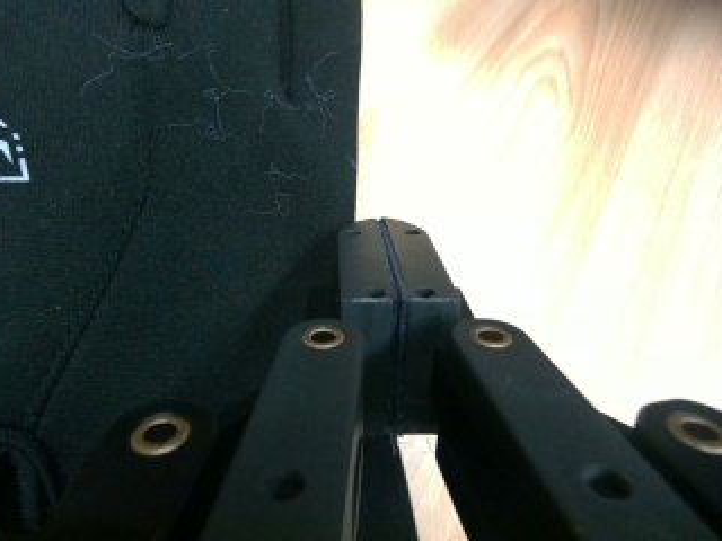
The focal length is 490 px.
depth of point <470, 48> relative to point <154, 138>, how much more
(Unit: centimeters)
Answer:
The gap is 5.5 cm.
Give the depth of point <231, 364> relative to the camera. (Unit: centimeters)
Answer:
It's roughly 9.5 cm from the lens.
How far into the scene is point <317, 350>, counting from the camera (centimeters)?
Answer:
Estimated at 7.2 cm.
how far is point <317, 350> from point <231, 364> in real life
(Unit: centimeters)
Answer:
About 3.0 cm apart.
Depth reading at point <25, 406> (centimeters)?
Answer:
Estimated at 8.1 cm.
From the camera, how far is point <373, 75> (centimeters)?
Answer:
Depth: 13.8 cm.
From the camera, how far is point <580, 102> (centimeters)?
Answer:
Somewhere near 16.5 cm.
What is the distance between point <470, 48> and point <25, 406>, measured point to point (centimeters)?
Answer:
About 15.0 cm, straight-line.
